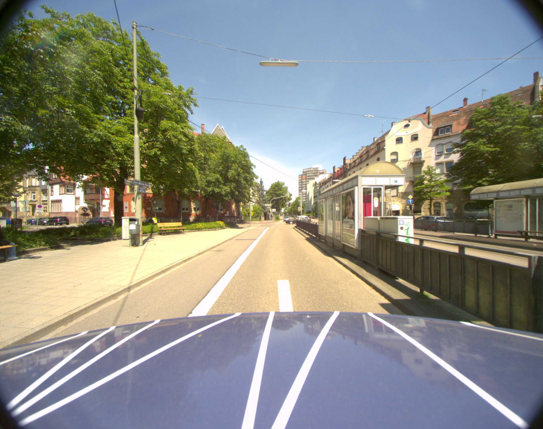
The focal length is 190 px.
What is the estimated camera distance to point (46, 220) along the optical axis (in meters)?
36.2

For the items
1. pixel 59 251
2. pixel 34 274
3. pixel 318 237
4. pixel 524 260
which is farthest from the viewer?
pixel 318 237

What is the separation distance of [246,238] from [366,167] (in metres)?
44.3

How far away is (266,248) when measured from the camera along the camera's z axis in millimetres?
9590

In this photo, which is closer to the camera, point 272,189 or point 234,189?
point 234,189

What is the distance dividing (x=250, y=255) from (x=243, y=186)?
47.0 feet

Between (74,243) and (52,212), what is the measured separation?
5107cm

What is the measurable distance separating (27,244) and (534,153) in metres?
34.5

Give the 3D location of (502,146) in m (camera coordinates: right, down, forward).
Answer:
(21.80, -6.67, 18.09)

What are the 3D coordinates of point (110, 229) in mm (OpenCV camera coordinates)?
(-10626, 807, 12508)

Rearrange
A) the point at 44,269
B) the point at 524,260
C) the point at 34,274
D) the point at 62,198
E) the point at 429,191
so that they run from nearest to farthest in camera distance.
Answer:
1. the point at 34,274
2. the point at 44,269
3. the point at 524,260
4. the point at 429,191
5. the point at 62,198

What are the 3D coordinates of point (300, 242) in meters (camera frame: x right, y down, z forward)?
(1.67, 1.55, 11.61)

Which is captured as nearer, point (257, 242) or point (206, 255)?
point (206, 255)

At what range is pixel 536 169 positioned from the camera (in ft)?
48.4

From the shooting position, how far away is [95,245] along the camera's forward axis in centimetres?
941

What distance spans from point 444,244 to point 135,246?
1568cm

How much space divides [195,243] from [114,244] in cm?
389

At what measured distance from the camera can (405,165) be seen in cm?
3709

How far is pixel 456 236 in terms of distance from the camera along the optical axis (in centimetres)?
1226

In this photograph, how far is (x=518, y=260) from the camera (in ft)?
22.2

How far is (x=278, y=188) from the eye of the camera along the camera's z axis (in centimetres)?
6102

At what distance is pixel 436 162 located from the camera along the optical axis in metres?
34.3

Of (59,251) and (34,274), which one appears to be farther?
(59,251)
